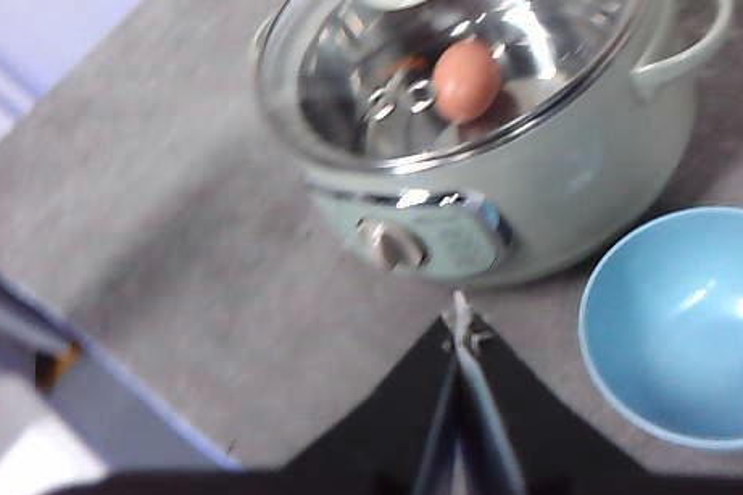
(1) How far should I advance the hand so its fingertips are level with the brown egg?
Solution: 32.5 cm
